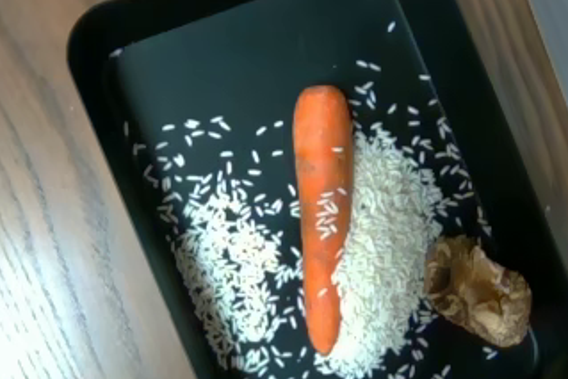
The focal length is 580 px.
Can you tell me if the black tray located at (202,48) is right or left of the carrot in this shot?
Answer:
Left.
Is the carrot slimmer than 4 centimetres? Return a boolean.
Answer:
True
In the image, going from the carrot to the black tray located at (202,48), is the direction up or down?
Answer:
Up.
